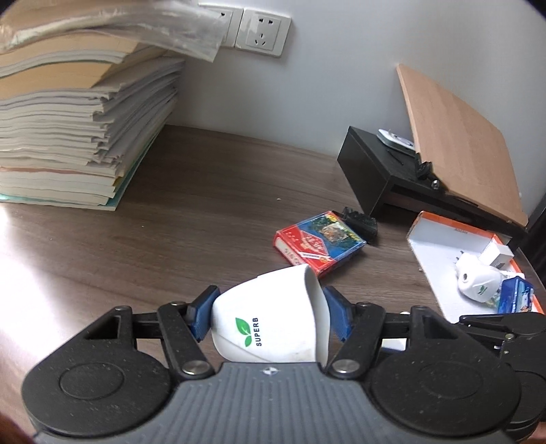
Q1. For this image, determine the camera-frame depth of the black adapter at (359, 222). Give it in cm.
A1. 29.3

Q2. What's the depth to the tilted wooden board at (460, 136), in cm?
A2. 35.7

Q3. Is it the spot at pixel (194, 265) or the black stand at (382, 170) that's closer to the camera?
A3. spot at pixel (194, 265)

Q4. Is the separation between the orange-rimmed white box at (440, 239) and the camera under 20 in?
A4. Yes.

